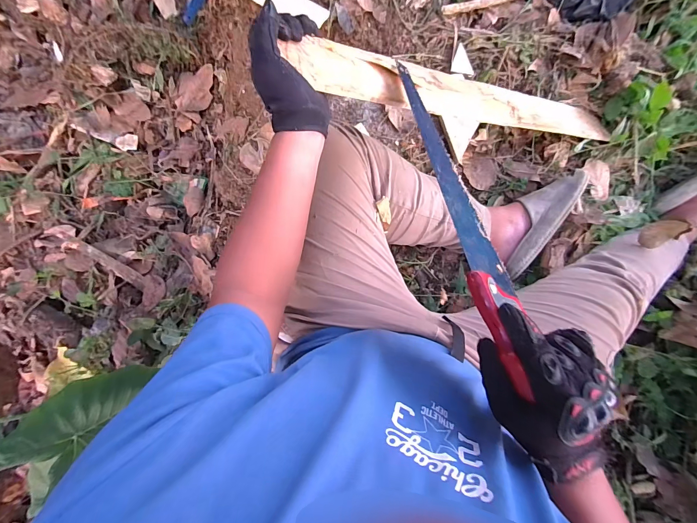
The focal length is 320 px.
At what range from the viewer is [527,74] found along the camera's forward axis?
0.754m

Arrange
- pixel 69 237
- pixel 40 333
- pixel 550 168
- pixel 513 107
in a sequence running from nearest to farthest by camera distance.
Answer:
pixel 513 107 < pixel 550 168 < pixel 69 237 < pixel 40 333

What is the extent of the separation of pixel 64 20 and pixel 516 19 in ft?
4.157

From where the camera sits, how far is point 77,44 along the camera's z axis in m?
0.800

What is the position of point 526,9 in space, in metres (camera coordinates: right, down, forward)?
(0.418, -0.591, 0.753)

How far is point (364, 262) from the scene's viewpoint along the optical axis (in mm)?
524

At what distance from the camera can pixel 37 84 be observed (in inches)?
37.49

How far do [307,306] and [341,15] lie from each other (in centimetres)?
64.1

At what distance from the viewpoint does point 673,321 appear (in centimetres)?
68.1

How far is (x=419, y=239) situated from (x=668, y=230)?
21.65 inches

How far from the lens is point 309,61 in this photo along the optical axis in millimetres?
399

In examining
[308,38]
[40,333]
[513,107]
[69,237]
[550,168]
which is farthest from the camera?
[40,333]

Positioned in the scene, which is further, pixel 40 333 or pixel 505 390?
pixel 40 333

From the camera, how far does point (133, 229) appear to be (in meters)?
0.863

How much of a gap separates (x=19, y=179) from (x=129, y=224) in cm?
36.8

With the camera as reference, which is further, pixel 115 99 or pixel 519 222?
pixel 115 99

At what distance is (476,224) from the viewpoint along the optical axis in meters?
0.392

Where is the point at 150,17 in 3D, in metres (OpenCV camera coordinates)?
(-0.570, -0.700, 0.923)

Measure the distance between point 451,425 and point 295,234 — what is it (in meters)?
0.285

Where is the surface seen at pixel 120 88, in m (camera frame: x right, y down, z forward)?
(-0.669, -0.508, 0.944)

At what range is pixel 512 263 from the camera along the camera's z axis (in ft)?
2.087

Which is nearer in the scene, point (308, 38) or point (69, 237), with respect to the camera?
point (308, 38)

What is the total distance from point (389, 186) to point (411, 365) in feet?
0.992
